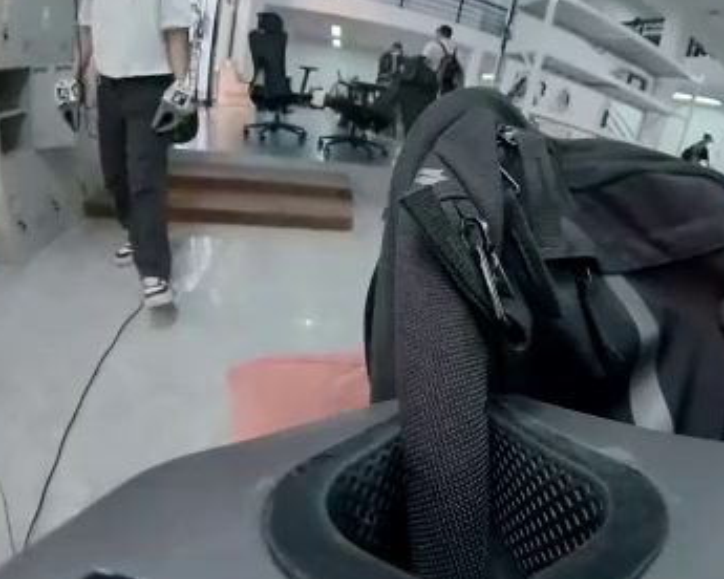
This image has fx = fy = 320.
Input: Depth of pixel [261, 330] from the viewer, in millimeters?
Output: 1346 mm
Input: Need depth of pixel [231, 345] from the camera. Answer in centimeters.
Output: 126.9 cm
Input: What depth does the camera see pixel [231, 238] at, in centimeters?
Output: 186.1 cm
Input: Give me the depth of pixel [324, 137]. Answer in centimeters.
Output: 279.3 cm
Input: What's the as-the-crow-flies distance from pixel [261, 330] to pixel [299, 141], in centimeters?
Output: 227.5 cm
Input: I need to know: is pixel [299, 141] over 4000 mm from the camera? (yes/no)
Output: No
